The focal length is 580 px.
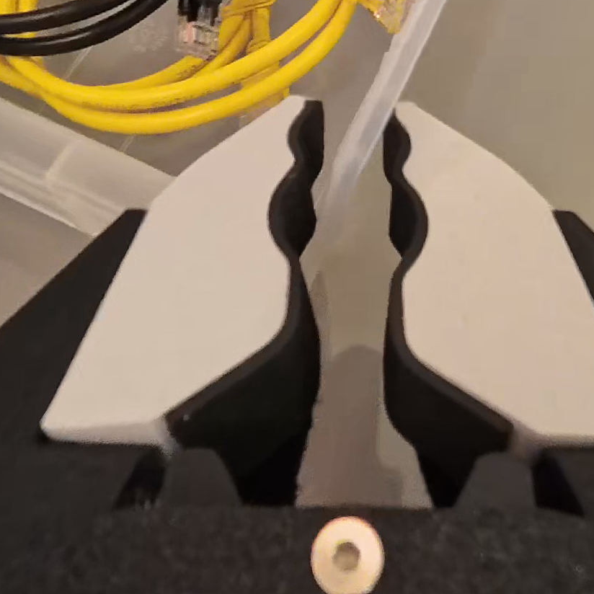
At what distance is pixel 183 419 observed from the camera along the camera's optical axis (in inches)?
2.76

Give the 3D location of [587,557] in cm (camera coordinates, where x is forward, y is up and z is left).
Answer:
(5.4, -2.1, -2.5)

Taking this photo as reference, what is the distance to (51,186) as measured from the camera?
0.491ft

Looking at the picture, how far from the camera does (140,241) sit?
90 mm

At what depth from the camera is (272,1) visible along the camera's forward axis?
196mm

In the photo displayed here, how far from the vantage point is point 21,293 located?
0.19 meters

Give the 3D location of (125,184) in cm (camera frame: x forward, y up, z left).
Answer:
(14.5, 2.9, 4.2)

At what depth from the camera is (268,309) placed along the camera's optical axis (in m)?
0.08

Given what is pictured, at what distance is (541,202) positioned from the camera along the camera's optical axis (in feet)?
0.30

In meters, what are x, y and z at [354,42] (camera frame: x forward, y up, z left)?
(0.205, 0.098, -0.022)

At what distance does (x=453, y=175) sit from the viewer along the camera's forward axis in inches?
3.82

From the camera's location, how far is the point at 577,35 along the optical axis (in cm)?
20.3
